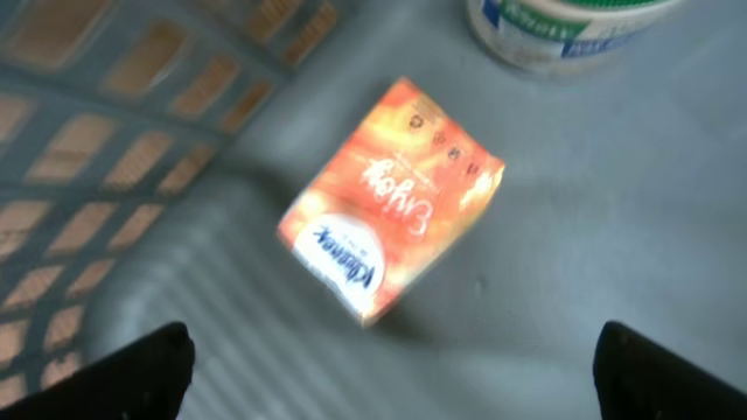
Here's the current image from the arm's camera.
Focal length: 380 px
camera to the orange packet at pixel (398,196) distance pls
I'd estimate 14 cm.

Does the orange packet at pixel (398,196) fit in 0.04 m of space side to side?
nope

